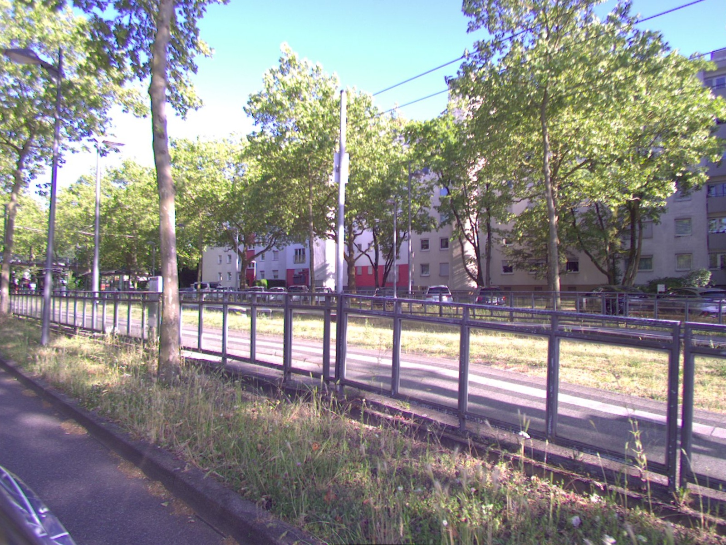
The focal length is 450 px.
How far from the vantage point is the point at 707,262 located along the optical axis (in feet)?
112

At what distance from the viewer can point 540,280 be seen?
42298 millimetres

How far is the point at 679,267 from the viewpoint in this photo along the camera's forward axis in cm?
3556

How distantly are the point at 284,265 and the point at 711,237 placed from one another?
49287mm

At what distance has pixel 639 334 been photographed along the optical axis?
10.3 meters

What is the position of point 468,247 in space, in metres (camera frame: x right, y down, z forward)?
(10.04, -2.33, 42.76)

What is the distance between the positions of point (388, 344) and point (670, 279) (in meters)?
32.9

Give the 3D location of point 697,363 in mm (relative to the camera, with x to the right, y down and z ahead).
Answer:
(5826, 1539, 7640)

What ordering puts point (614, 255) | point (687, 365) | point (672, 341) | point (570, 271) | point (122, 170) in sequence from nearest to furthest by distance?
1. point (687, 365)
2. point (672, 341)
3. point (614, 255)
4. point (570, 271)
5. point (122, 170)

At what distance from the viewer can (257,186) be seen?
31.4 m

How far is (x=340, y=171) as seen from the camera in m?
4.69

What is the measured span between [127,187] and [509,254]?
36171 mm

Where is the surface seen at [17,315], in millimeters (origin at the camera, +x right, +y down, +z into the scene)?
(-11848, 1420, 16042)

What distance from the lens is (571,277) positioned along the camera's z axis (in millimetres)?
40505

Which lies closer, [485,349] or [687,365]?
[687,365]

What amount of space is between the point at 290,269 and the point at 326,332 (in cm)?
5212

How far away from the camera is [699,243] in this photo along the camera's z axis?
34579 millimetres

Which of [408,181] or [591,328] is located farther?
[408,181]

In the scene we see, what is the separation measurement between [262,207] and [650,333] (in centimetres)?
2267

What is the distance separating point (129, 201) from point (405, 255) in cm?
2815

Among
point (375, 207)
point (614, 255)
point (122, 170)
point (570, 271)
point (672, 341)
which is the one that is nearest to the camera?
point (672, 341)

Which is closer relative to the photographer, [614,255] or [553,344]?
[553,344]

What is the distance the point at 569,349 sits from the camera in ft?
30.7
